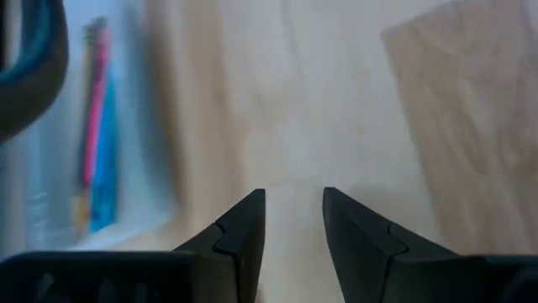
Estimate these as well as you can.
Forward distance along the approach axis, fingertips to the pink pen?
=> 0.129 metres
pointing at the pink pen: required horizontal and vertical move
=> left 0.152 metres; up 0.032 metres
